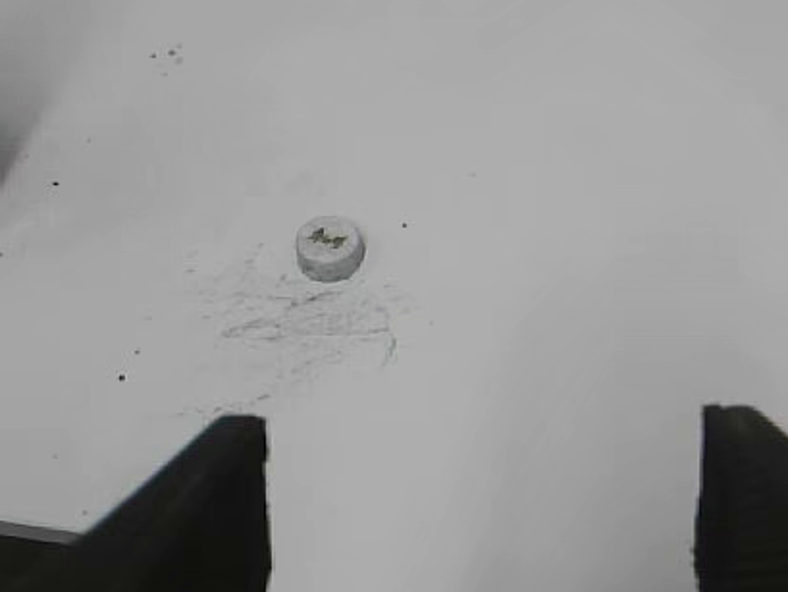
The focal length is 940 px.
Prompt: Set the gripper width for the cap: how wide is it? Answer in m. Digits only.
Response: 0.030

